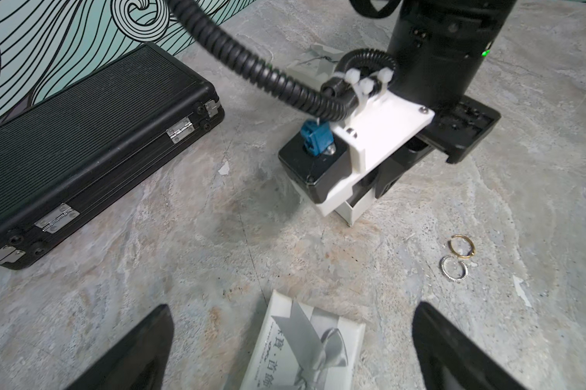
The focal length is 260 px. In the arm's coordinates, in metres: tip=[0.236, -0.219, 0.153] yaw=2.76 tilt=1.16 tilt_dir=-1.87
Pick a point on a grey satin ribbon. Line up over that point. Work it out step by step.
Grey satin ribbon: at (319, 352)
Spot straight below the gripper: (319, 346)
Offset right in the image ≈ -0.001 m
Offset up in the image ≈ -0.004 m
Image right, in the arm's axes = (cos(yaw), sin(yaw)) = (cos(2.76), sin(2.76)) = (-0.928, 0.372)
Image up, in the arm's axes = (-sin(yaw), cos(yaw)) = (-0.372, -0.928)
Move = offset right * image right + offset up * image up = -0.001 * (-0.928, 0.372) + (-0.004) * (-0.372, -0.928) = (0.002, 0.003) m
Target = tip + move = (0.236, -0.219) + (0.002, 0.003) = (0.238, -0.216) m
Length of the move = sqrt(0.002^2 + 0.003^2) = 0.004 m
Lined up before moving (within 0.02 m)? 0.004 < 0.02, so yes
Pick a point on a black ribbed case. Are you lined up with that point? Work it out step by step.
Black ribbed case: at (43, 172)
Spot straight below the gripper: (319, 346)
Offset right in the image ≈ -0.305 m
Offset up in the image ≈ 0.159 m
Image right, in the arm's axes = (cos(yaw), sin(yaw)) = (cos(2.76), sin(2.76)) = (-0.928, 0.372)
Image up, in the arm's axes = (-sin(yaw), cos(yaw)) = (-0.372, -0.928)
Move = offset right * image right + offset up * image up = -0.305 * (-0.928, 0.372) + 0.159 * (-0.372, -0.928) = (0.224, -0.261) m
Target = tip + move = (0.236, -0.219) + (0.224, -0.261) = (0.460, -0.480) m
Length of the move = sqrt(0.224^2 + (-0.261)^2) = 0.344 m
Lined up (within 0.02 m)? 0.344 >= 0.02, so no
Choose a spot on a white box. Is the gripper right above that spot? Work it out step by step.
White box: at (303, 331)
Spot straight below the gripper: (319, 346)
Offset right in the image ≈ -0.011 m
Offset up in the image ≈ 0.009 m
Image right, in the arm's axes = (cos(yaw), sin(yaw)) = (cos(2.76), sin(2.76)) = (-0.928, 0.372)
Image up, in the arm's axes = (-sin(yaw), cos(yaw)) = (-0.372, -0.928)
Move = offset right * image right + offset up * image up = -0.011 * (-0.928, 0.372) + 0.009 * (-0.372, -0.928) = (0.007, -0.012) m
Target = tip + move = (0.236, -0.219) + (0.007, -0.012) = (0.243, -0.231) m
Length of the move = sqrt(0.007^2 + (-0.012)^2) = 0.014 m
Lined up (within 0.02 m)? 0.014 < 0.02, so yes
